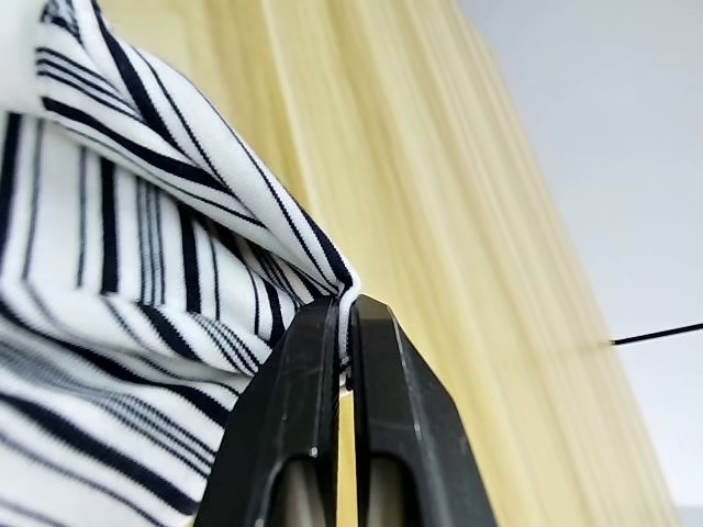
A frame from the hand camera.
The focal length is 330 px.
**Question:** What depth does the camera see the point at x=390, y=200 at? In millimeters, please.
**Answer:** 239mm

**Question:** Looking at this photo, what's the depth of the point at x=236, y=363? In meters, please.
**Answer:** 0.094m

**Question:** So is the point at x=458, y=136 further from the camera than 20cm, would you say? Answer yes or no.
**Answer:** Yes

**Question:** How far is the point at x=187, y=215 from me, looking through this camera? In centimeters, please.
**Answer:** 10.2cm

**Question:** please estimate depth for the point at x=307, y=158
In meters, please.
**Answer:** 0.188m

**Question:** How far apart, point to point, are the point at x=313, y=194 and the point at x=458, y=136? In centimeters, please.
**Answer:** 28.2cm

